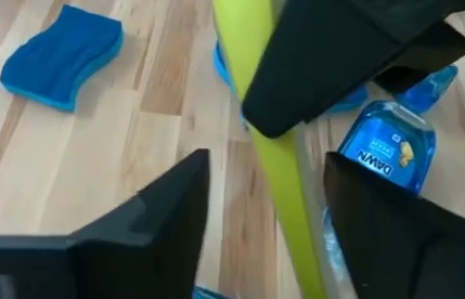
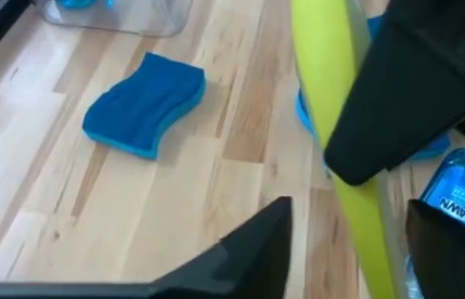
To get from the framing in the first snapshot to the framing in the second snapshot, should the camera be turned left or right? left
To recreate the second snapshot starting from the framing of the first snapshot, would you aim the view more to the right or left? left
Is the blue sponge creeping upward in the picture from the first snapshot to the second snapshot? no
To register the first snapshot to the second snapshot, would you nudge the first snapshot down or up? down
